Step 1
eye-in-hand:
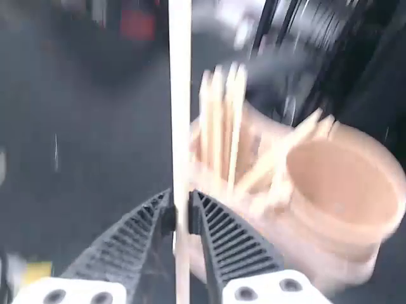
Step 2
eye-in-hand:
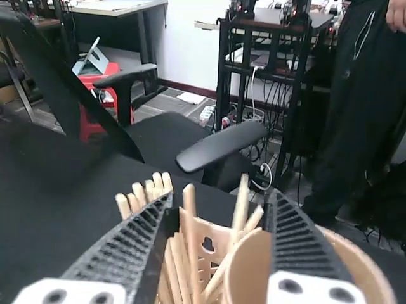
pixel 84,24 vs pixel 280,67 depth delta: 0.84 m
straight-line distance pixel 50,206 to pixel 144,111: 1.49 m
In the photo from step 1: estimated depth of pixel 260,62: 0.60 m
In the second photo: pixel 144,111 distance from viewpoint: 1.86 m
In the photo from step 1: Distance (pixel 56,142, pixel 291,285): 0.37 m
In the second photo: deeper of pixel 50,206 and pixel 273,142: pixel 273,142
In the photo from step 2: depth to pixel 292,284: 0.08 m
